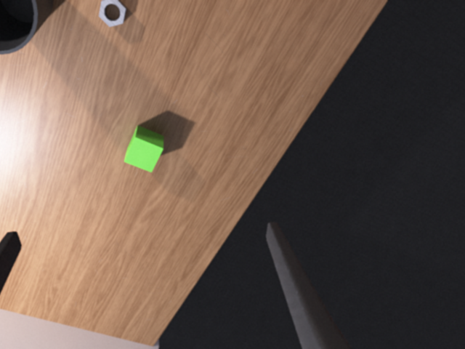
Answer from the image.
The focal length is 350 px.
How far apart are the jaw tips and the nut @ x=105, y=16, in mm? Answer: The distance from the fingertips to the nut @ x=105, y=16 is 330 millimetres.
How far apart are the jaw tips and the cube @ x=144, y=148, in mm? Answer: The distance from the fingertips to the cube @ x=144, y=148 is 322 millimetres.
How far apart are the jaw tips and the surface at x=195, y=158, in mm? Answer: The distance from the fingertips to the surface at x=195, y=158 is 370 millimetres.
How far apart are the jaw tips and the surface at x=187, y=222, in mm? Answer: The distance from the fingertips to the surface at x=187, y=222 is 427 millimetres.
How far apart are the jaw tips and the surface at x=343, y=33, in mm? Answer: The distance from the fingertips to the surface at x=343, y=33 is 394 millimetres.
